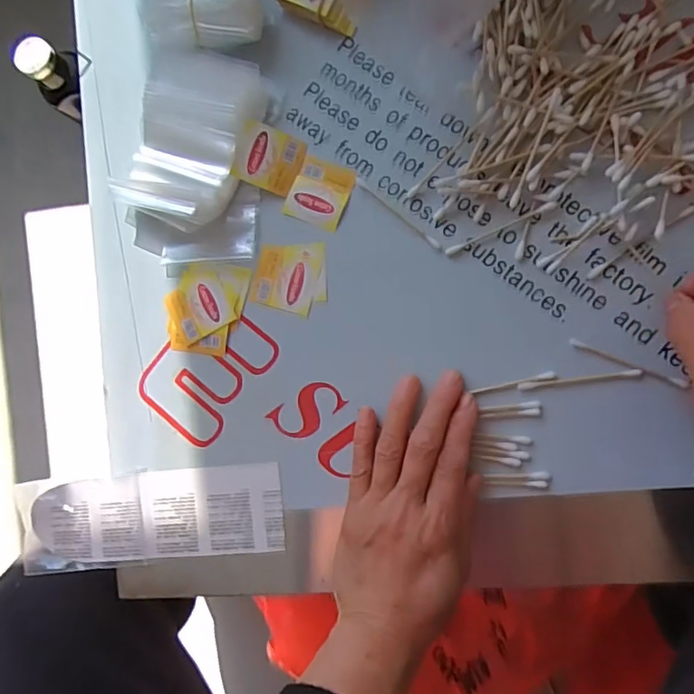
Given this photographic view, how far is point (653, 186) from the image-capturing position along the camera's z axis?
0.314 meters

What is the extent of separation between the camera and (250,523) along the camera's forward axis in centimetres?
37.2

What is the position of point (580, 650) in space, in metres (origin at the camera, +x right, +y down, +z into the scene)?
(0.238, 0.310, 0.558)

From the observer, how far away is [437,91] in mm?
355

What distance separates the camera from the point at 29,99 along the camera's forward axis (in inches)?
38.15

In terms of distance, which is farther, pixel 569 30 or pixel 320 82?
pixel 320 82

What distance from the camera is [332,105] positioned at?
1.210 ft

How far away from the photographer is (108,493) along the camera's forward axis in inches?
15.39

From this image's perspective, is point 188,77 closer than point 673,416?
No

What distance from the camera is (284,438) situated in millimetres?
369

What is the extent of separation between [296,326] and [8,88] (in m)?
0.901

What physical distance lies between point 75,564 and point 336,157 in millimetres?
340

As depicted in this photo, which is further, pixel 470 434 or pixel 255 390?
pixel 255 390

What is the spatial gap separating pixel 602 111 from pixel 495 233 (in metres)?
0.095

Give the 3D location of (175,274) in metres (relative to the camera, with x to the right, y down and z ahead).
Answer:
(-0.121, -0.051, 0.386)

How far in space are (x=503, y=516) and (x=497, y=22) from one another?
1.990 ft

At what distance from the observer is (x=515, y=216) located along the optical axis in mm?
345

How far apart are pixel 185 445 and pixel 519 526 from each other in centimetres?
52.5

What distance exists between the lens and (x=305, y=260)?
14.52 inches

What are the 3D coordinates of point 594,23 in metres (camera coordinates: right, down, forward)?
(0.154, -0.201, 0.340)

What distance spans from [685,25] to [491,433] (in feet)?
0.892
